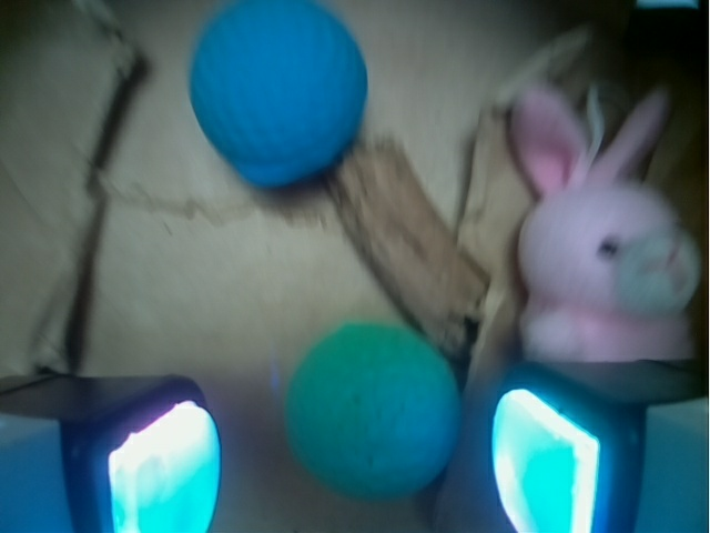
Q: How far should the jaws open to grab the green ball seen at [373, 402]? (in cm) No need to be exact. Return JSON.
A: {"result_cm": 4}
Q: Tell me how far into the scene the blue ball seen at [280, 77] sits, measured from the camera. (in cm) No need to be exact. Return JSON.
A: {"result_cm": 7}
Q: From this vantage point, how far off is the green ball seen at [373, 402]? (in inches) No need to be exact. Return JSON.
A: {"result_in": 3}
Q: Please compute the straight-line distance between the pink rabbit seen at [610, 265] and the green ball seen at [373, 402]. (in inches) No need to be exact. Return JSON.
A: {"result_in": 2}
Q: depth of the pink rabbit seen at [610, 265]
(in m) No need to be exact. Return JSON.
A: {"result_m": 0.07}
